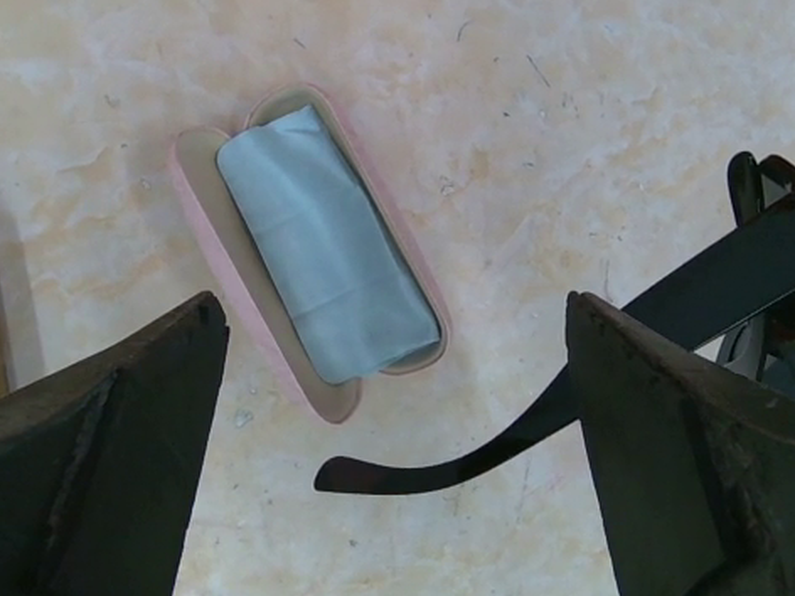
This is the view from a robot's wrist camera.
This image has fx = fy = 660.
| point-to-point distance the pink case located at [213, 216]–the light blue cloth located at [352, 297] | 8.7 cm |
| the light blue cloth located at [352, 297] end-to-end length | 13.9 cm |
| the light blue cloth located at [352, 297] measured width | 6.4 cm |
